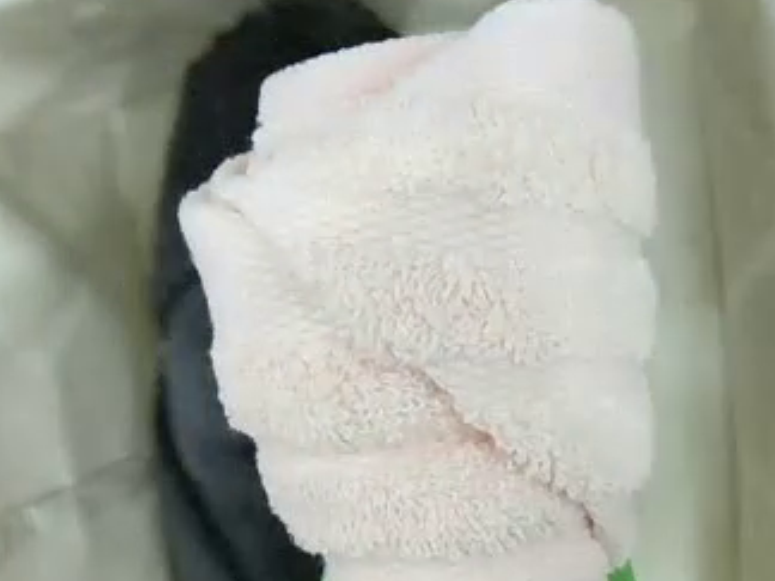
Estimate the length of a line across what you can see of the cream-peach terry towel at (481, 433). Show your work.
True size ≈ 5.3 cm
Edge pixels: (260, 464), (648, 410)
Apparent size = √((648 - 260)² + (464 - 410)²) = 392 px
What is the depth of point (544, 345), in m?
0.107
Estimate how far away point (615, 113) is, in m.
0.112
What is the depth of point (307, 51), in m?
0.207
